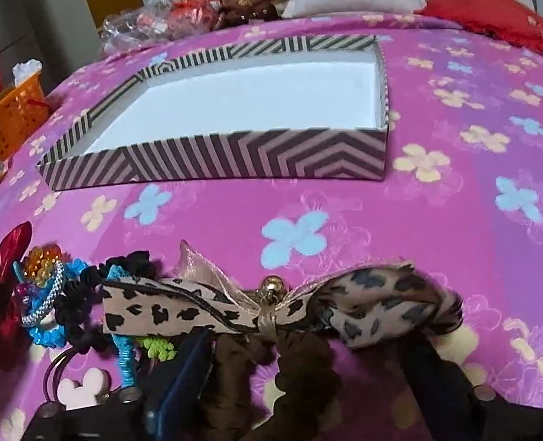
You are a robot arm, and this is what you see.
Say which is nearer to the lens: pixel <199, 331> or pixel <78, 124>.
Answer:
pixel <199, 331>
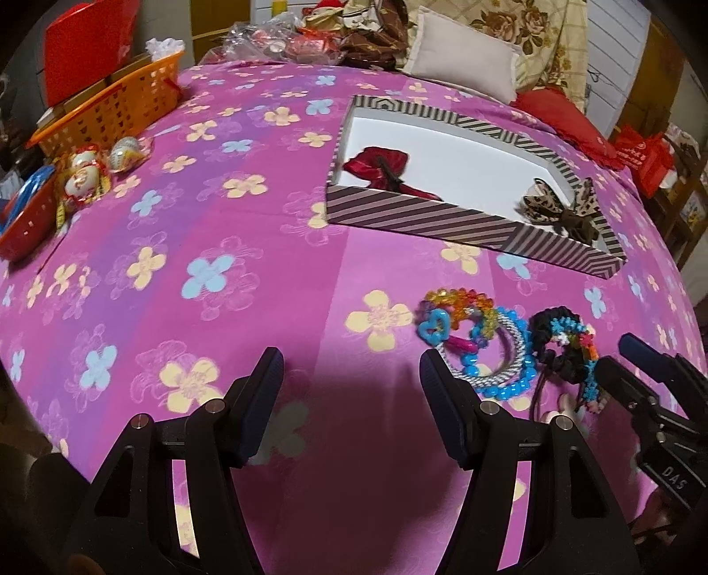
Say which is nearer to the lens: pixel <176, 136> or pixel <269, 209>.
Answer:
pixel <269, 209>
